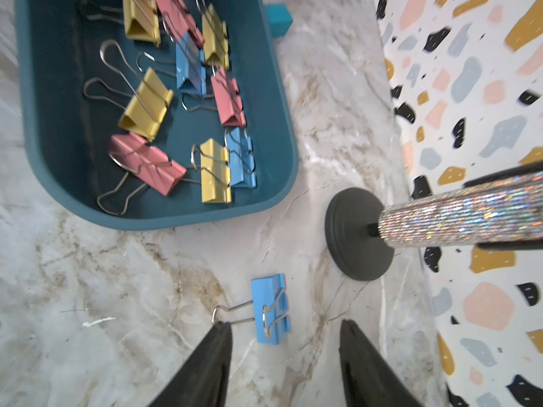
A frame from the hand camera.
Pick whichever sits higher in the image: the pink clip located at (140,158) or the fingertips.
the pink clip located at (140,158)
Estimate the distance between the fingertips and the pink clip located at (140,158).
6.3 inches
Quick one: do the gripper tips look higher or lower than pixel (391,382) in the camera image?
higher
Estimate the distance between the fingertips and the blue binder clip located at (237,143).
6.3 inches
